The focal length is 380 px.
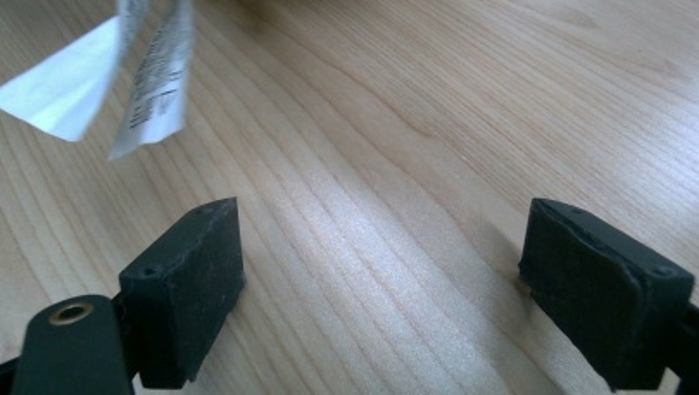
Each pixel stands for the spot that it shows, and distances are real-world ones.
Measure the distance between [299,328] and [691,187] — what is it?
0.416 ft

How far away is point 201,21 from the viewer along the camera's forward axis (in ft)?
0.511

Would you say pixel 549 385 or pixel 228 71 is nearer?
pixel 549 385

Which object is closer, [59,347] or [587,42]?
[59,347]

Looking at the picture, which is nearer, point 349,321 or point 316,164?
point 349,321

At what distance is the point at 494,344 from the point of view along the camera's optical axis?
0.308ft

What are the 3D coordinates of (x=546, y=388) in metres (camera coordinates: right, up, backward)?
(0.047, -0.046, -0.089)

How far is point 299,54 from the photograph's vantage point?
145 mm

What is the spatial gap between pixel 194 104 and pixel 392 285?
9.4cm

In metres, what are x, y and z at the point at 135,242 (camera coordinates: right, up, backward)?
(-0.062, -0.013, -0.108)

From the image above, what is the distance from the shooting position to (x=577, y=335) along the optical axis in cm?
7.1

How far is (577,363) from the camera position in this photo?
0.301ft

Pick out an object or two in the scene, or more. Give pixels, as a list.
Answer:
- white tag (151,78)

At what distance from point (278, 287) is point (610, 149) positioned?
0.377 ft

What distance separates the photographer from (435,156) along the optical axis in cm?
12.2

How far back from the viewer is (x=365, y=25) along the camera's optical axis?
154 mm

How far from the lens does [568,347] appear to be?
9.3 centimetres

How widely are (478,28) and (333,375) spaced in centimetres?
14.0
